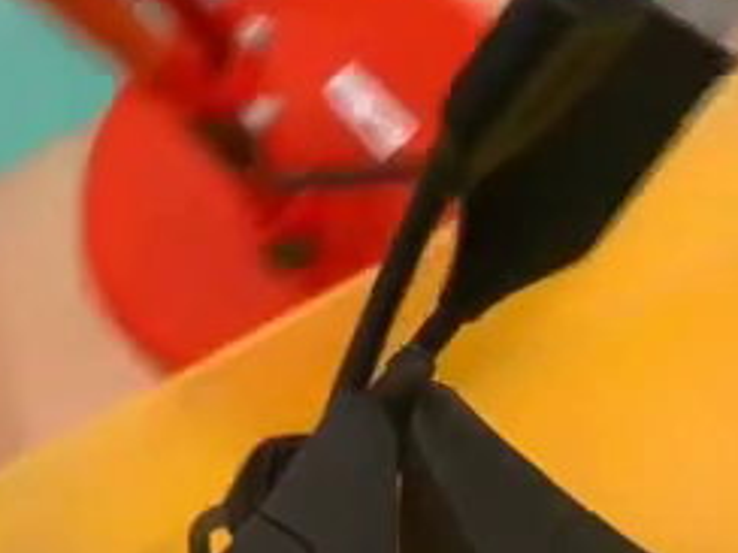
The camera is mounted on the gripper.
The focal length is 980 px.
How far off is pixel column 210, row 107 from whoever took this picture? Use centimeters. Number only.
20.8

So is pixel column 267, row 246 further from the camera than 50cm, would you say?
No.

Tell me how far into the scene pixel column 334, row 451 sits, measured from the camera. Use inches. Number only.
3.4

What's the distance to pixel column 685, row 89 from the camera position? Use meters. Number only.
0.116

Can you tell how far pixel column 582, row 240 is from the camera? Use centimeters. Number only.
12.5

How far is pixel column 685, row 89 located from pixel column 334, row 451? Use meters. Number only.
0.062

